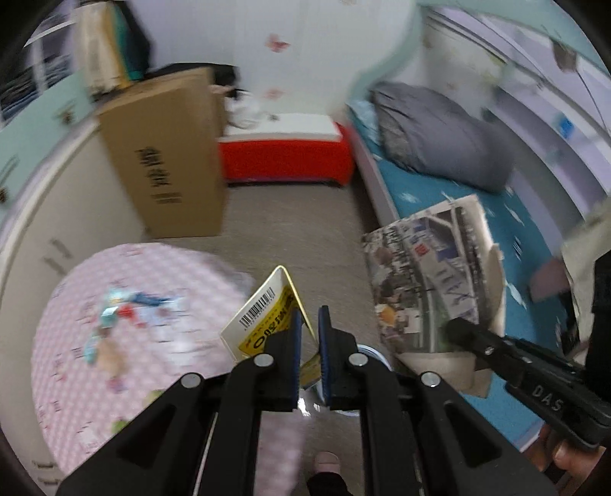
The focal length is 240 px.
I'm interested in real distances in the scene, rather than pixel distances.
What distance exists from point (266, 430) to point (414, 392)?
0.823ft

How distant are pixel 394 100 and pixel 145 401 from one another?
1506 mm

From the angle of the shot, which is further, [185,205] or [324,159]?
[324,159]

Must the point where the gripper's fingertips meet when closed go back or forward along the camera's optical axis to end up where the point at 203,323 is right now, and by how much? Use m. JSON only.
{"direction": "forward", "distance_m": 0.168}

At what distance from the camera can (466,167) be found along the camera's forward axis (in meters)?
0.939

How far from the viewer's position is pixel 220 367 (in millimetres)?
268

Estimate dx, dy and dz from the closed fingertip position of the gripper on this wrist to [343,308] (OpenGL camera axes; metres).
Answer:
(0.170, -0.211, -0.945)

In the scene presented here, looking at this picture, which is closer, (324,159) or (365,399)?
(365,399)

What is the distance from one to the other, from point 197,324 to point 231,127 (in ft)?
4.063

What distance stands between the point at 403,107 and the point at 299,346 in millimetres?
1297

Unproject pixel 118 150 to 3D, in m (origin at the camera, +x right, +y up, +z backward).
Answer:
(-0.789, 0.438, -0.665)

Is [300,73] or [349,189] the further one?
[349,189]

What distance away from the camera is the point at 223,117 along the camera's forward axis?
3.477 ft

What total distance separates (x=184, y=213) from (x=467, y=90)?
6.797 ft

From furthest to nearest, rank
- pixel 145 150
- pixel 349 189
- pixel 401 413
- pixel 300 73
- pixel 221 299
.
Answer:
pixel 349 189
pixel 300 73
pixel 145 150
pixel 221 299
pixel 401 413

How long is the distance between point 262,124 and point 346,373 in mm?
1418

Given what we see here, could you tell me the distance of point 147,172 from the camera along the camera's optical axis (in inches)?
31.68

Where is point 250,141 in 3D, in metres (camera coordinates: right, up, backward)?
(-0.314, 0.627, -1.156)

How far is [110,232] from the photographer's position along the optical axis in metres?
0.777

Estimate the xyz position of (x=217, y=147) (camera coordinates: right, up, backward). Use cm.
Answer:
(-46.2, 55.5, -105.8)

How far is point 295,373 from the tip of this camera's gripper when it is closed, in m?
0.054

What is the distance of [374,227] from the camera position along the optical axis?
4.470 feet

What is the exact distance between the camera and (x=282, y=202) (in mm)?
1400

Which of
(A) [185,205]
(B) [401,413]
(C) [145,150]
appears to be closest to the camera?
(B) [401,413]

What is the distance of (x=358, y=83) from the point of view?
1.167 metres

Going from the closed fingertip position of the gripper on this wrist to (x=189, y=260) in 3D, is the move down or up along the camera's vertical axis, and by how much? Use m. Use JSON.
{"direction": "up", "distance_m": 0.026}

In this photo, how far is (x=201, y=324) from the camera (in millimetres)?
297
